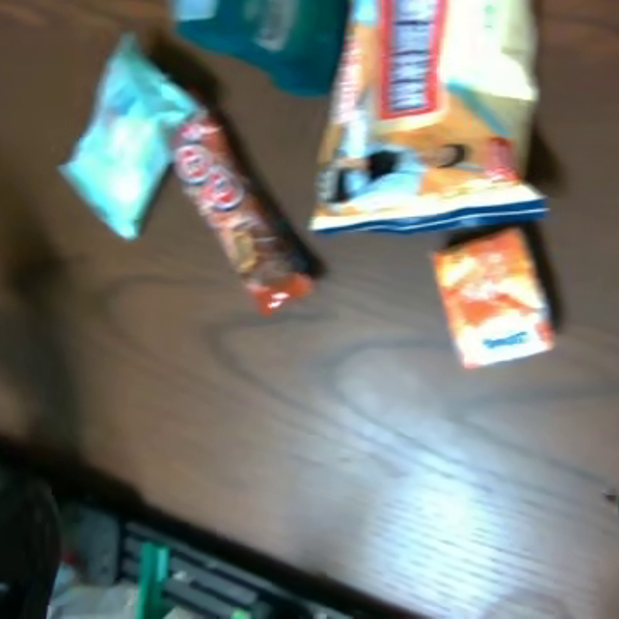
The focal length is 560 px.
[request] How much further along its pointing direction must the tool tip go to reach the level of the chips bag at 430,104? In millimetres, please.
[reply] 269 millimetres
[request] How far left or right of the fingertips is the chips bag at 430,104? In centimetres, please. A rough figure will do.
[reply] 6 centimetres right
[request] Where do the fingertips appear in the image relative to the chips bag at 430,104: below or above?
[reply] below
